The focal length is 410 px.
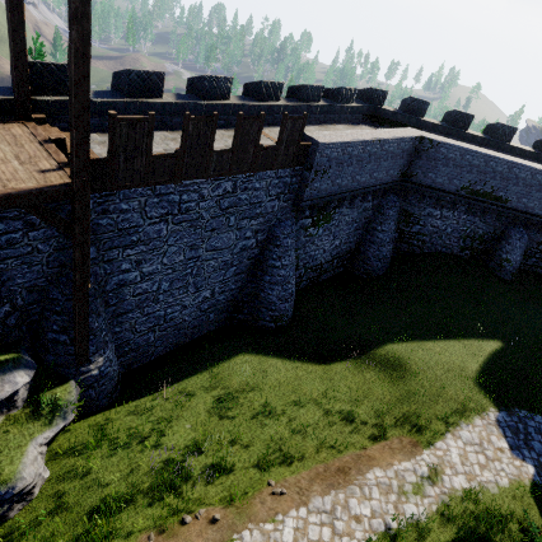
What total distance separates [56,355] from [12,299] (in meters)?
2.24

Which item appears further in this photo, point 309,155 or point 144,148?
point 309,155

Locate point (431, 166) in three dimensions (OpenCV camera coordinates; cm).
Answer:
(883, -579, 2115)

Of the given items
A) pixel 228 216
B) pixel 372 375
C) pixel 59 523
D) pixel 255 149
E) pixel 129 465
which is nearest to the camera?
pixel 59 523

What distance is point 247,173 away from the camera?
14427 millimetres

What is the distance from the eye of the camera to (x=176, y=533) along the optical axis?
10.7m

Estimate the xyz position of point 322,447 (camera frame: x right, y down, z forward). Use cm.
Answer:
(176, 572, 1396)

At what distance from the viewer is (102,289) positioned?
13.4m

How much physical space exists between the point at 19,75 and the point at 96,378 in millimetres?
8935

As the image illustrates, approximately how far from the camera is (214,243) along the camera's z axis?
1558cm

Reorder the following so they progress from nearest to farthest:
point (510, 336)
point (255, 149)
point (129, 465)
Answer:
point (129, 465) → point (255, 149) → point (510, 336)

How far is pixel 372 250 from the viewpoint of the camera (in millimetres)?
23298

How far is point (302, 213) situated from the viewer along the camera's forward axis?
58.8 ft

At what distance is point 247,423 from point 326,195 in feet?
31.3

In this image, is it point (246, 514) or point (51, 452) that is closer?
point (246, 514)

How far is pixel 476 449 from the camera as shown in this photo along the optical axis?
13.9 metres

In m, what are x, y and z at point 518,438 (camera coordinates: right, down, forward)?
(8.94, 5.96, 14.58)

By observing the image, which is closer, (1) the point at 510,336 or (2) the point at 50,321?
(2) the point at 50,321

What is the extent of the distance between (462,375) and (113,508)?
13.2 m

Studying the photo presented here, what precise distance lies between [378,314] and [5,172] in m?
16.7

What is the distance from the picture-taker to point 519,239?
23.1m

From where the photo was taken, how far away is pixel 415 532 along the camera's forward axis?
37.4 ft

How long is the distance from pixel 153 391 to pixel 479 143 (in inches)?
901
